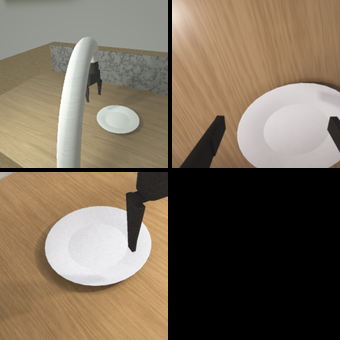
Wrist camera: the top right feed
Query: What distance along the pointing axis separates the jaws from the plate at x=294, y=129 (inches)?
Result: The plate at x=294, y=129 is 5 in ahead.
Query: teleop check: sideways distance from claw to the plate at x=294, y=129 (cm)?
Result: Around 5 cm to the right.
